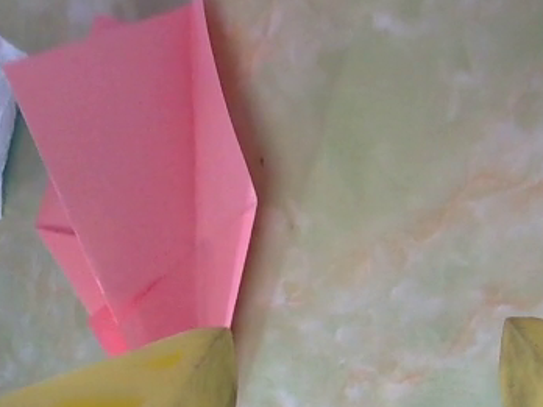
Relative to the end effector, the paper seen at (144, 222) falls on the left.
Looking down the gripper's axis, the fingertips are behind the paper seen at (144, 222) by 12.7 cm.
